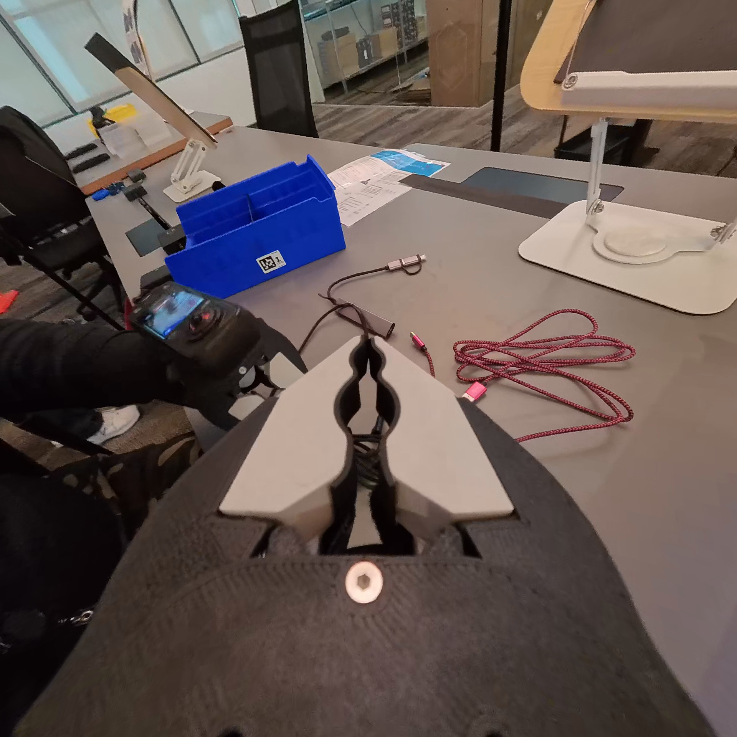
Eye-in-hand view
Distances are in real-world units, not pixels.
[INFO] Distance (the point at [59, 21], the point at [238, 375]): 529 centimetres
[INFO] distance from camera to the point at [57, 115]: 330 centimetres
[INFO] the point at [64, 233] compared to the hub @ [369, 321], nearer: the hub @ [369, 321]
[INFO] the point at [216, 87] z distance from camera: 391 centimetres
